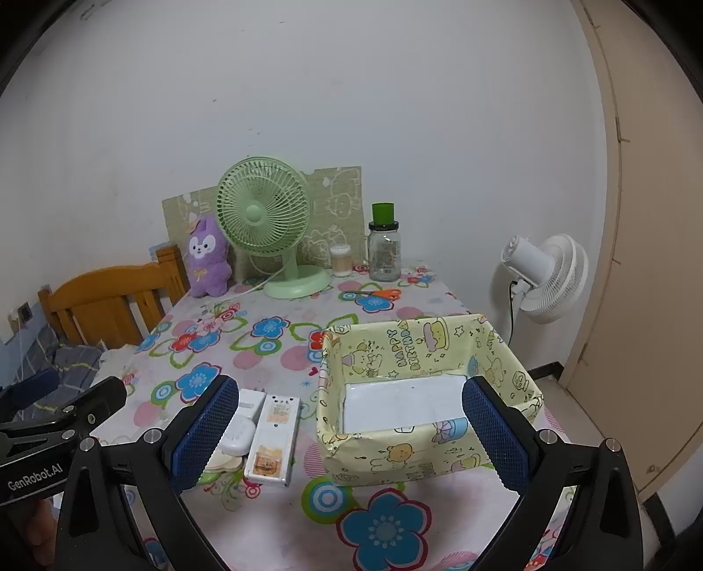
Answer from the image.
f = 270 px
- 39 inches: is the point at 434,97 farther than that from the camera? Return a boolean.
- false
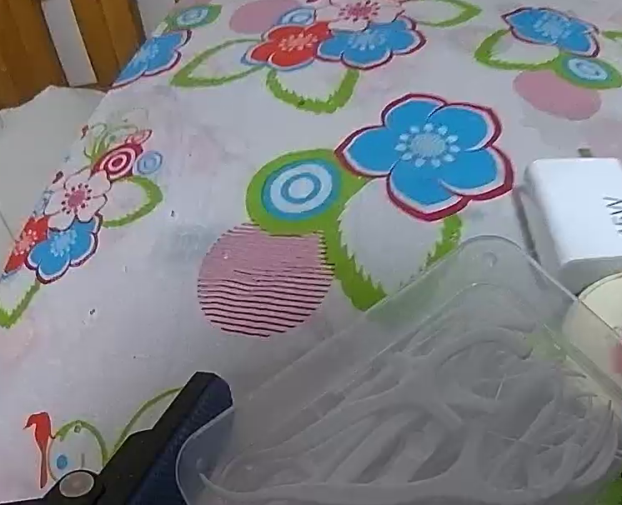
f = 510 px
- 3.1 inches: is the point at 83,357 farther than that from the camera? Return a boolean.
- true
